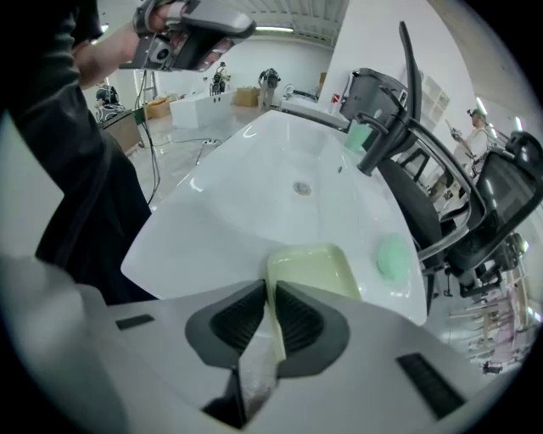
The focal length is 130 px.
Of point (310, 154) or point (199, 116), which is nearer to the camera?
point (310, 154)

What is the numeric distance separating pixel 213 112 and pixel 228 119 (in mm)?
351

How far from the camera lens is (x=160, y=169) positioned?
46.65 inches

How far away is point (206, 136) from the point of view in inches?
65.94

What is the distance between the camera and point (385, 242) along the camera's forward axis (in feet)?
0.55

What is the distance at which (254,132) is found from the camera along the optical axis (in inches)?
11.71

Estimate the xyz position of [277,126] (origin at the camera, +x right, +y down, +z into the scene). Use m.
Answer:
(0.011, -0.320, 0.390)

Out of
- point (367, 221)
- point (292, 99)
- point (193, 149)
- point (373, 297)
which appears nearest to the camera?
point (373, 297)

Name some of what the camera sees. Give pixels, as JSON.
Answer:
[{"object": "dish", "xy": [316, 264]}]

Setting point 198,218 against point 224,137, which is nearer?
point 198,218

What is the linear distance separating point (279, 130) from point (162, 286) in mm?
512

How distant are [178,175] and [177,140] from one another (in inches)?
39.43

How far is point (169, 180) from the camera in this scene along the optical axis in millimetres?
1117

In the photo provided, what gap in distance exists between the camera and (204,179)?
17.1 centimetres

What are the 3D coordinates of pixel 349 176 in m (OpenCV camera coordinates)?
(0.179, -0.097, 0.267)

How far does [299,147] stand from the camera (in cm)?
48.0

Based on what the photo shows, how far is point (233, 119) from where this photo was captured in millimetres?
2197

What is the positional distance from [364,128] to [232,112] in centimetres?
345.0
